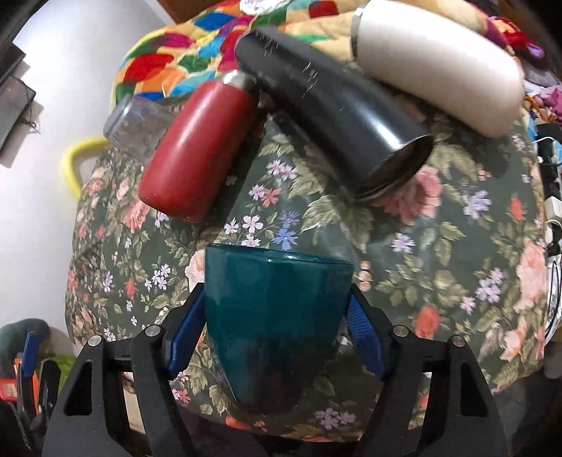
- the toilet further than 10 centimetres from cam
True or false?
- No toilet in view, so I can't say.
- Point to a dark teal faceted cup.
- (274, 316)
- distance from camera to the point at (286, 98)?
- approximately 12.2 centimetres
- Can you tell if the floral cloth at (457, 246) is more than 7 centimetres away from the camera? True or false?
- true
